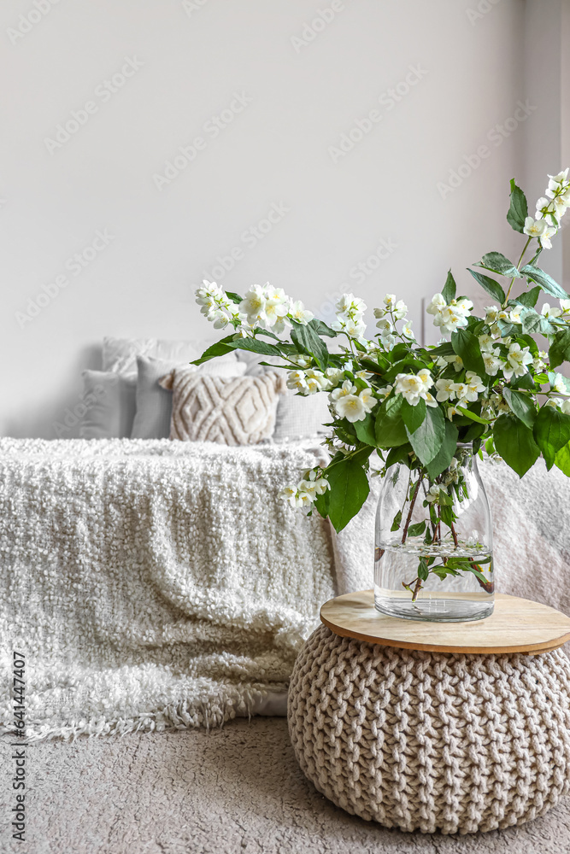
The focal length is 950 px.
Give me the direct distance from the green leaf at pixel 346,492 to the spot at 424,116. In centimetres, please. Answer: I get 286.0 cm.
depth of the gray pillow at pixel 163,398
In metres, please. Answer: 3.219 m or so.
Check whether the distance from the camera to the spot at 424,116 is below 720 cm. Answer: Yes.
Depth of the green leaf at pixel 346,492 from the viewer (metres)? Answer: 1.542 m or so.
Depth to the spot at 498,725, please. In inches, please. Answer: The camera is 60.0 in from the spot at 498,725.
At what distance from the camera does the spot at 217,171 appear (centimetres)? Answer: 381.9 cm, roughly.
